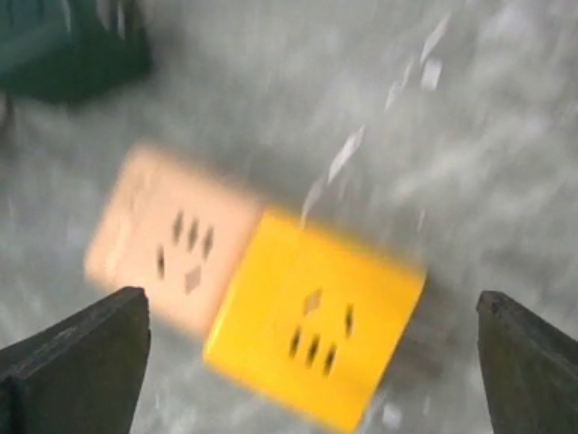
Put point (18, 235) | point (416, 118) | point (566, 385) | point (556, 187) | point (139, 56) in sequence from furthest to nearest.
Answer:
point (18, 235) → point (139, 56) → point (416, 118) → point (556, 187) → point (566, 385)

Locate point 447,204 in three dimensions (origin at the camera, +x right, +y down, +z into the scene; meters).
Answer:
(0.066, -0.005, 0.265)

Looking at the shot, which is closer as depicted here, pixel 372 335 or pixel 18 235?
pixel 372 335

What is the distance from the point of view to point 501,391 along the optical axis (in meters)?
0.121

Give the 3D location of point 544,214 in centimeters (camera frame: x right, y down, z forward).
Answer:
(10.1, -0.1, 25.2)

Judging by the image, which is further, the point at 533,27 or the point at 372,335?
the point at 533,27

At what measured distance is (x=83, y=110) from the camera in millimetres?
327

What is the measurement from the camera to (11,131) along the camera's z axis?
1.122 ft

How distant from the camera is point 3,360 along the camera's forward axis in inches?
4.02

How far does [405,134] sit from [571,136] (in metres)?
0.066

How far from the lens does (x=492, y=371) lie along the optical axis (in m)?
0.129

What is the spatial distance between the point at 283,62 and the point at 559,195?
5.16 inches

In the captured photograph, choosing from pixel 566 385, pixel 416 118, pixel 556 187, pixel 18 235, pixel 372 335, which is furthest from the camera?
pixel 18 235

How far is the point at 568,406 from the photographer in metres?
0.087

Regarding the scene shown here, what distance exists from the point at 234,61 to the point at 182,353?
13.6 centimetres

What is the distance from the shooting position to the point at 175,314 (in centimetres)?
24.0

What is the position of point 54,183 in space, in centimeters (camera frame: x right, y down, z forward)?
(-11.5, -1.7, 33.1)

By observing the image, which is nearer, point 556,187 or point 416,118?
point 556,187

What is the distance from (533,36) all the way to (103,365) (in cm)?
21.3

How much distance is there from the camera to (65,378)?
0.106 meters

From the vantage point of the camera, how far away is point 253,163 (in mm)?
295

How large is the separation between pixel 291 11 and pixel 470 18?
0.079m

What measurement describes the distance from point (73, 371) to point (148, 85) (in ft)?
0.745
